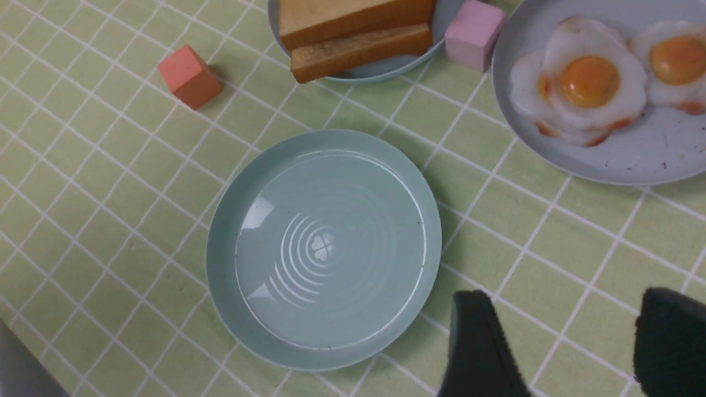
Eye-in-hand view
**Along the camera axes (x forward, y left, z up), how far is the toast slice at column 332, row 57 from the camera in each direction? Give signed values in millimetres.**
[405, 26, 122]

